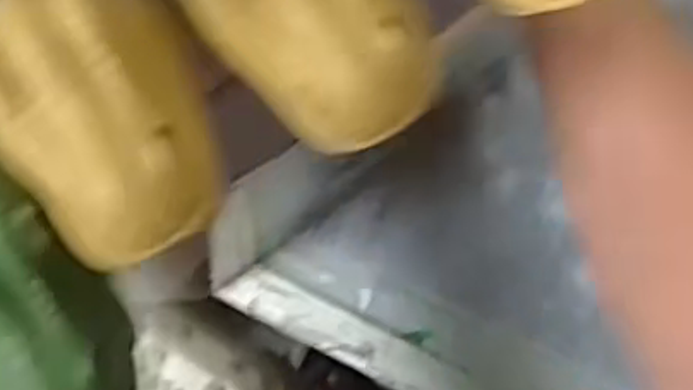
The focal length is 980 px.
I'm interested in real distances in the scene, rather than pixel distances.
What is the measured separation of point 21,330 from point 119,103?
0.188ft

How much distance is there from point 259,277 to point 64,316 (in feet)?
1.10

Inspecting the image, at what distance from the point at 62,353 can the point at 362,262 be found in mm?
335

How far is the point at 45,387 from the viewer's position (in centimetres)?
22.4

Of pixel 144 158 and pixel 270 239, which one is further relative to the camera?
pixel 270 239

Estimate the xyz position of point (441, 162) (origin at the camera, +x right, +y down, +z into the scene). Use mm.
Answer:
(53, -18, 542)

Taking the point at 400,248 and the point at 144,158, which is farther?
the point at 400,248

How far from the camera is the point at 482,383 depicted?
54.5 centimetres

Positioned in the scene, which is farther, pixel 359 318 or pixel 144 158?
pixel 359 318

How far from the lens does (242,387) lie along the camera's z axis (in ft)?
2.04

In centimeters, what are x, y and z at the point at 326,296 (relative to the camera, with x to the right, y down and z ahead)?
(-1.1, 5.6, 55.3)

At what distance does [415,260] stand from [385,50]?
0.35 metres

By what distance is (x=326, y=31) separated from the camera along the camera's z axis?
0.21 meters

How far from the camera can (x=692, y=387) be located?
0.29 m

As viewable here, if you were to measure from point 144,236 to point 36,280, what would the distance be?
3.1 centimetres

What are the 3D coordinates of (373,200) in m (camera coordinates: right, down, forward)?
(0.015, 0.003, 0.551)

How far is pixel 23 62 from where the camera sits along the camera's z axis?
0.684ft

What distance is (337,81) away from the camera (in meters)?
0.21

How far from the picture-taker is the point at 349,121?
0.708 ft

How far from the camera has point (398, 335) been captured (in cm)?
54.9

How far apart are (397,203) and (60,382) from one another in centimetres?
33.9
